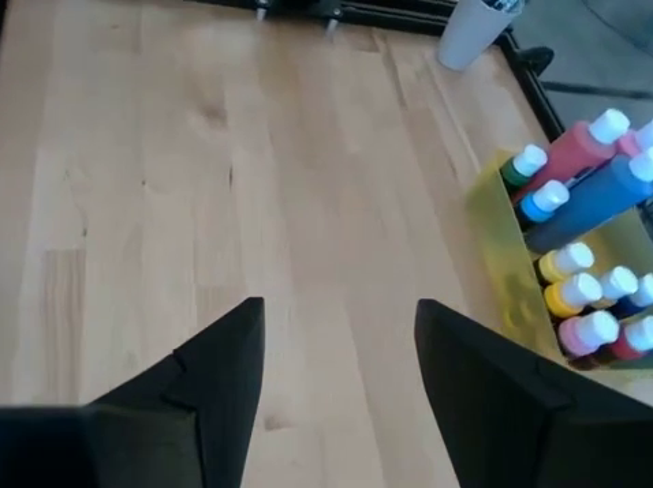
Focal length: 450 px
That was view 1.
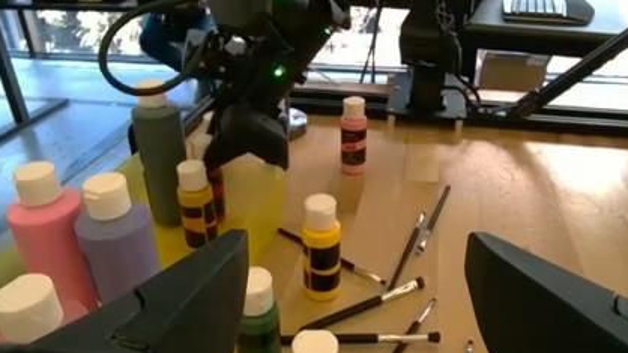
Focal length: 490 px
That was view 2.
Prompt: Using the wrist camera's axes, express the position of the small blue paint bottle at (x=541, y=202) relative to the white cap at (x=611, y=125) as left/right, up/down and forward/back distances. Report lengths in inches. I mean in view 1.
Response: left 1.9, then down 2.8, then forward 1.4

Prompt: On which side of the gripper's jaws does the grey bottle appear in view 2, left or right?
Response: left

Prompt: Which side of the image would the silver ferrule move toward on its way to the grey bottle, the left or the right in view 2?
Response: left

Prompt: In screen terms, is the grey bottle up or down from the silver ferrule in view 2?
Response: up

